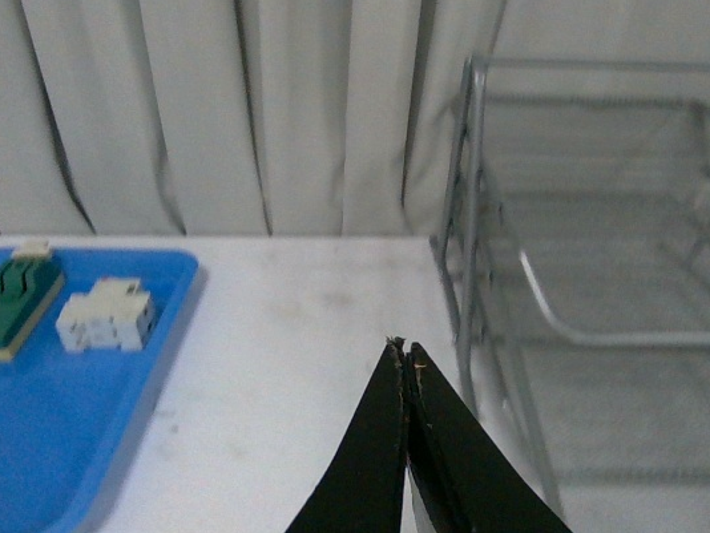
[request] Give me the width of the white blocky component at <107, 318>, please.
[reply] ~8.4 cm
